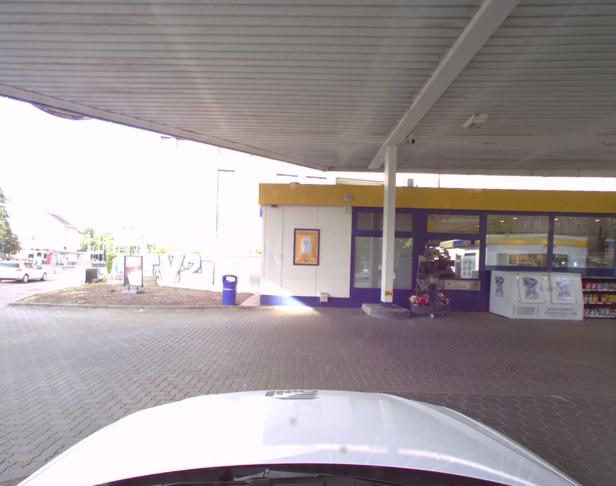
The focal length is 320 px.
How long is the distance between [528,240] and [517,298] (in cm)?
712

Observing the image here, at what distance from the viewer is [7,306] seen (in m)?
10.4

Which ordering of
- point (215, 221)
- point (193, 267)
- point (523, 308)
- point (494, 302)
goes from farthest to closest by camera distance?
1. point (215, 221)
2. point (193, 267)
3. point (494, 302)
4. point (523, 308)

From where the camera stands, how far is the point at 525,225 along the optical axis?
12.4m

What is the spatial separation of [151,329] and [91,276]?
18357 mm

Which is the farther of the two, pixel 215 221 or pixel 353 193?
pixel 215 221

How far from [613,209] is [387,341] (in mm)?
8384

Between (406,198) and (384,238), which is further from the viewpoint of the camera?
(406,198)

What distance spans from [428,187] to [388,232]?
6.73ft

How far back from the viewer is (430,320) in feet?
25.9

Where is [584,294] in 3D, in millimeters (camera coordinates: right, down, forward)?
(7372, 1397, 9063)

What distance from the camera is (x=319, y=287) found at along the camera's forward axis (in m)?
9.31

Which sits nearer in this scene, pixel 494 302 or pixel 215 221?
pixel 494 302

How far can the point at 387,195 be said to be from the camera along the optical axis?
863 cm

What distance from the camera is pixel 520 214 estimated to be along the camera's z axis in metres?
9.77

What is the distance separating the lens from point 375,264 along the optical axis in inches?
375

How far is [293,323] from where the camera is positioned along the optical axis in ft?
24.1

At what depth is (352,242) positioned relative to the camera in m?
9.46

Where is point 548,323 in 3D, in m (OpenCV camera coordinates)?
(5.75, 1.94, 8.00)

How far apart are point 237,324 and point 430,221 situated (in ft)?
23.9

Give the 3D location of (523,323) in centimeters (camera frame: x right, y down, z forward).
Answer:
(516, 193, 797)

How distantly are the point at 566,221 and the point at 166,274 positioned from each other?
1799 cm

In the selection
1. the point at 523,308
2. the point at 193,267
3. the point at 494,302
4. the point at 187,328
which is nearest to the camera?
the point at 187,328
